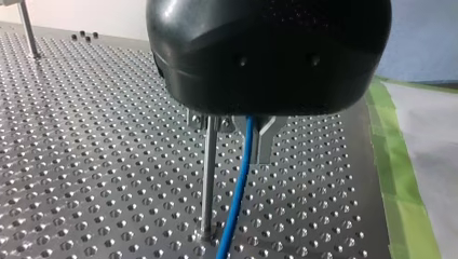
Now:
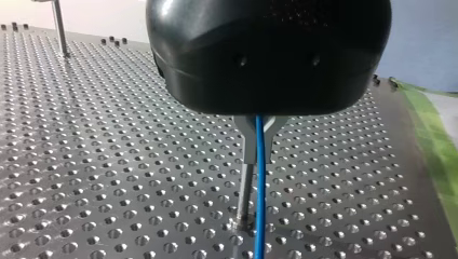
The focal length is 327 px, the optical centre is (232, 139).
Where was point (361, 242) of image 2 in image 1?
[308, 245]
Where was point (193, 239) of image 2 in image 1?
[162, 251]
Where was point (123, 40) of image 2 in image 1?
[94, 35]
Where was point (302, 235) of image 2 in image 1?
[258, 242]
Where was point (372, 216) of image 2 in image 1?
[320, 219]
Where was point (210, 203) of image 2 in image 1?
[177, 215]
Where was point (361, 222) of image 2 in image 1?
[310, 226]
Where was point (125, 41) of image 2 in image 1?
[96, 36]
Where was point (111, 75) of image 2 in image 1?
[83, 77]
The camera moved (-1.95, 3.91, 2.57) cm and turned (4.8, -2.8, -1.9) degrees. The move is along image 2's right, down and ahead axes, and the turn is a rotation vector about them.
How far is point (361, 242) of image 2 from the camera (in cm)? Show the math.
In image 1: (308, 245)
Lens distortion: small
Corrected for the turn = (308, 245) rotated by (-4.8, 2.8, 1.9) degrees = (324, 281)
Disparity in y = 281 - 242 = 39 px
Pixels from centre = 281 - 139 = 142 px
Depth = (focal length · move down - pixels from centre · move ahead) / disparity = (327 · 3.91 - 142 · 2.57) / 39 = (1278.57 - 364.94) / 39 = 913.63 / 39 = 23.4 cm
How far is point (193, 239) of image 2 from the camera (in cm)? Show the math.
In image 1: (162, 251)
Lens distortion: small
Corrected for the turn = (162, 251) rotated by (-4.8, 2.8, 1.9) degrees = (172, 279)
Disparity in y = 279 - 239 = 40 px
Pixels from centre = 279 - 139 = 140 px
Depth = (focal length · move down - pixels from centre · move ahead) / disparity = (327 · 3.91 - 140 · 2.57) / 40 = (1278.57 - 359.8) / 40 = 918.77 / 40 = 23.0 cm
